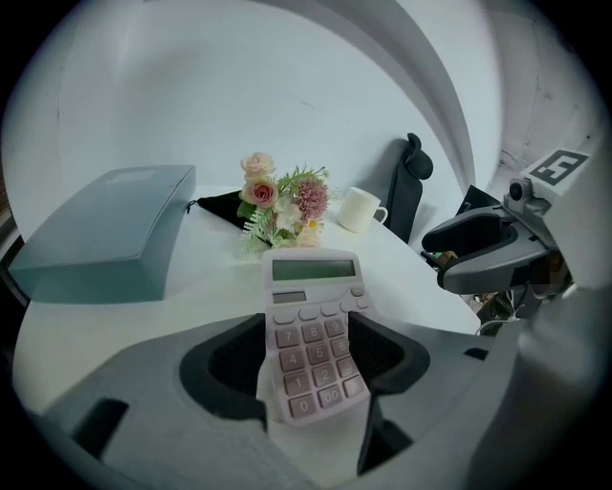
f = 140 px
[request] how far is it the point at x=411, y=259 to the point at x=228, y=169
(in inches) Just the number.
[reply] 22.4
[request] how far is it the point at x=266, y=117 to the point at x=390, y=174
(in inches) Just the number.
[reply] 24.8
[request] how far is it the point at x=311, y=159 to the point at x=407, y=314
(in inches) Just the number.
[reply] 19.8
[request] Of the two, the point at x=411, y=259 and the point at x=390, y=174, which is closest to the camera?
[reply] point at x=411, y=259
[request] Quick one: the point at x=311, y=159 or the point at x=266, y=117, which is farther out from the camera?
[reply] point at x=311, y=159
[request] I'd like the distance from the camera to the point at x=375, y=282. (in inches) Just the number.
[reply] 8.7
